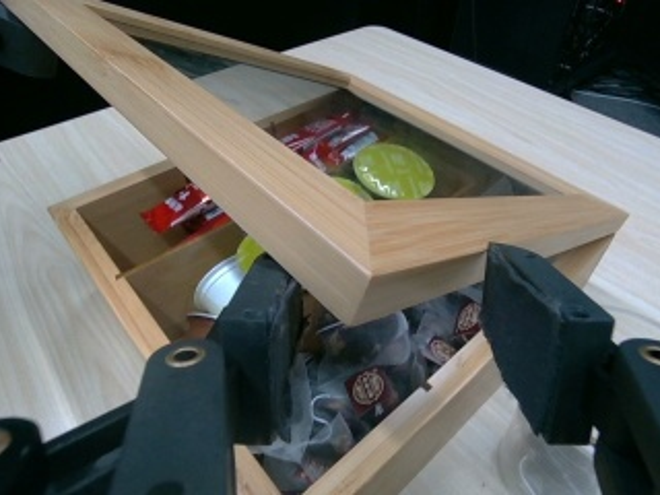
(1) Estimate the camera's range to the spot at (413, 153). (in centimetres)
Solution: Looks like 29.8 centimetres.
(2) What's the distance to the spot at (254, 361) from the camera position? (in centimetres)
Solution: Approximately 7.2 centimetres.
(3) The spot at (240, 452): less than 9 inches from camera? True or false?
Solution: true
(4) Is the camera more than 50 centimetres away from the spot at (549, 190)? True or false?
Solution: false
